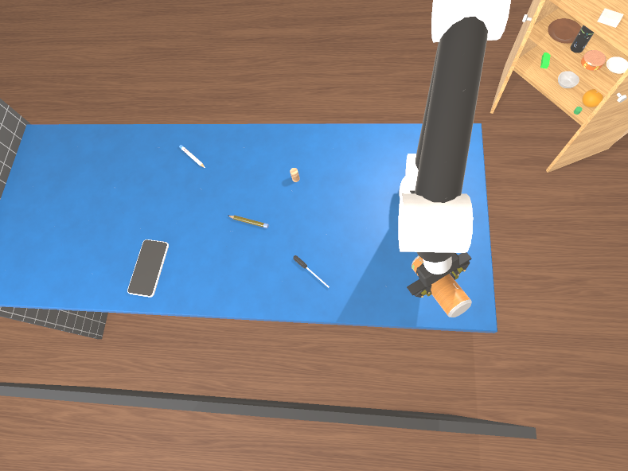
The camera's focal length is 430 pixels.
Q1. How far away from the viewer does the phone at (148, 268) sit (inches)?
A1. 46.7 inches

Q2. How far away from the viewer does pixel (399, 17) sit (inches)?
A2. 91.8 inches

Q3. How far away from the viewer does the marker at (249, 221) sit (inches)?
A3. 47.3 inches

